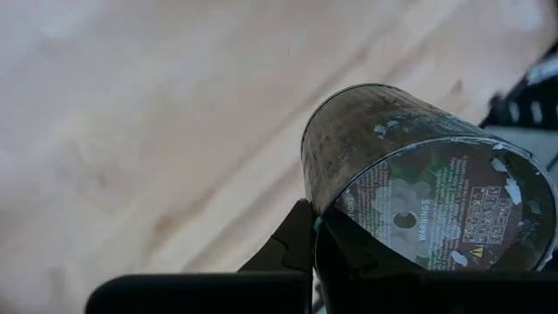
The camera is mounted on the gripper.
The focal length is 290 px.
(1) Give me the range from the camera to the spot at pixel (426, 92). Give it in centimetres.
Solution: It's about 41.4 centimetres away.
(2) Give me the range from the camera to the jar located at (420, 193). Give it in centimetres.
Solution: It's about 11.8 centimetres away.
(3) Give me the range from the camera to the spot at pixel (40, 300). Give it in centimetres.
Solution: It's about 27.5 centimetres away.
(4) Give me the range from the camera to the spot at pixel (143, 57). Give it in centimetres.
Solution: It's about 26.9 centimetres away.
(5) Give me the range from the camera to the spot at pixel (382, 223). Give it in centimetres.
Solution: It's about 12.2 centimetres away.
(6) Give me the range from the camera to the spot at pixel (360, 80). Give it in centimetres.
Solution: It's about 36.6 centimetres away.
